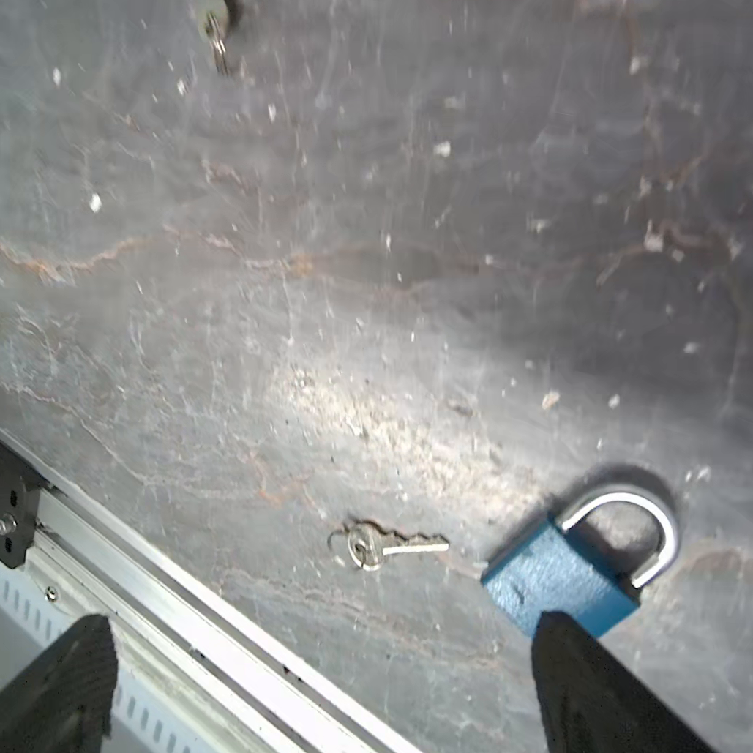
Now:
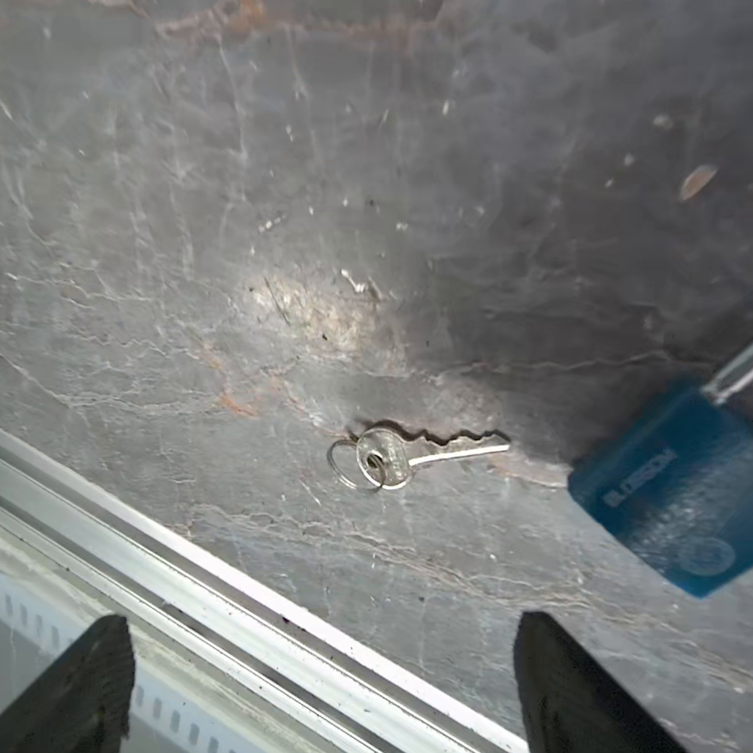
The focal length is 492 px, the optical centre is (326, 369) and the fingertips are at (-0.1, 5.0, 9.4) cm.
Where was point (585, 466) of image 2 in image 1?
[496, 565]
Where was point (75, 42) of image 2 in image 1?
[193, 260]
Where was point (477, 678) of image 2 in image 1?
[426, 725]
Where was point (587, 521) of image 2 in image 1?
[499, 604]
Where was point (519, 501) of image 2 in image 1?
[455, 586]
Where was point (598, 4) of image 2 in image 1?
[493, 300]
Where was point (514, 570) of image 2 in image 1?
[452, 638]
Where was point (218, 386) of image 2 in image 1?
[256, 482]
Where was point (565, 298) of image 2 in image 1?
[480, 455]
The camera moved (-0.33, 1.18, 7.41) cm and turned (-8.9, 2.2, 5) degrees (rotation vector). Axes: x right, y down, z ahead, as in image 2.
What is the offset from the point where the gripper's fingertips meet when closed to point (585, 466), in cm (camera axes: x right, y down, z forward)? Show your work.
Match in image 1: (496, 565)
Lens distortion: small
With the camera's turn undone = (496, 565) rotated by (8.9, -2.2, -5) degrees = (480, 466)
Parallax in x = 480 - 585 = -105 px
Pixels from centre = 480 - 326 = 154 px
Depth = (focal length × move right - pixels from centre × move ahead) / parallax = (492 × (-0.33) - 154 × 7.41) / (-105) = (-162.36 - 1141.14) / (-105) = -1303.5 / (-105) = 12.4 cm
Right of the camera = (x - centre x) × depth / focal length = (585 - 326) × 12.4 / 492 = 6.5 cm
Down from the camera = (y - centre y) × depth / focal length = (466 - 369) × 12.4 / 492 = 2.4 cm
From the fingertips = (right, down, depth) - fingertips = (6.5, 2.4, 12.4) - (-0.1, 5.0, 9.4) = (6.6, -2.6, 3.0) cm
Between the fingers? no
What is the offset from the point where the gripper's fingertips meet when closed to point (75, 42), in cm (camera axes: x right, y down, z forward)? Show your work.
Match in image 1: (193, 260)
Lens distortion: small
With the camera's turn undone = (193, 260) rotated by (8.9, -2.2, -5) degrees = (153, 188)
Parallax in y = 188 - 42 = 146 px
Pixels from centre = 188 - 369 = -181 px
Depth = (focal length × move down - pixels from centre × move ahead) / parallax = (492 × 1.18 - (-181) × 7.41) / 146 = (580.56 - (-1341.21)) / 146 = 1921.77 / 146 = 13.2 cm
Right of the camera ≈ -6.7 cm
Down from the camera ≈ -8.2 cm
From the fingertips = (right, down, depth) - fingertips = (-6.7, -8.2, 13.2) - (-0.1, 5.0, 9.4) = (-6.6, -13.2, 3.8) cm
Between the fingers? no
